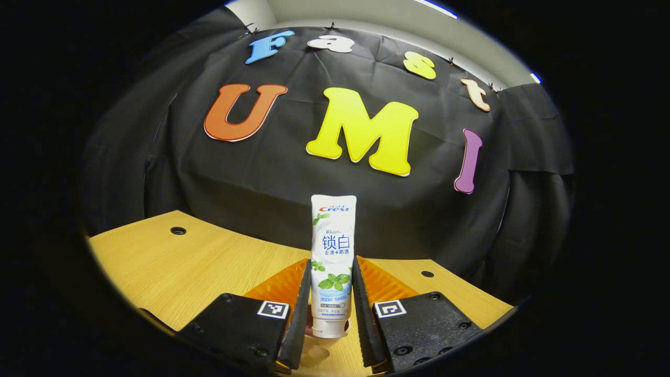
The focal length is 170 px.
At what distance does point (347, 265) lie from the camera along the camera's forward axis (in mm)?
117

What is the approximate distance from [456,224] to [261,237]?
29.58 inches

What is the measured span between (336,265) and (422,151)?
586 mm

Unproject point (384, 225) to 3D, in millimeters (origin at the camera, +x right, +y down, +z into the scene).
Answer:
(179, 132, 544)

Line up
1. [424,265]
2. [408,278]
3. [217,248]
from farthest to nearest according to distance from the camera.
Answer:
[424,265] > [408,278] > [217,248]

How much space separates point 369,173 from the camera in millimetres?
522

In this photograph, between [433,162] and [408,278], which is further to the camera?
[433,162]

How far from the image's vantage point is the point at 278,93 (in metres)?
0.478

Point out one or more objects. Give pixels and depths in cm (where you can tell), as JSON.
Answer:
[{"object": "wooden desktop", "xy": [172, 267]}, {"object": "toothpaste", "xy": [333, 246], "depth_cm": 12.3}]

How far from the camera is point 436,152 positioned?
54.3 cm

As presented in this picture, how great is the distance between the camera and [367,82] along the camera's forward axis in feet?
1.635

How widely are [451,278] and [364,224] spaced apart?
407 millimetres

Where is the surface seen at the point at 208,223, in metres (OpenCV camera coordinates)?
(-0.412, 0.120, 0.436)

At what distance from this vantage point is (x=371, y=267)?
0.384 ft

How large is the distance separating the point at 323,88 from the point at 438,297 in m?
0.656

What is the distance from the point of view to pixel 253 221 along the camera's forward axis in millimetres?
480

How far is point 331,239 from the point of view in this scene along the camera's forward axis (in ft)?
0.411

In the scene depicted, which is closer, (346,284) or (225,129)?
(346,284)
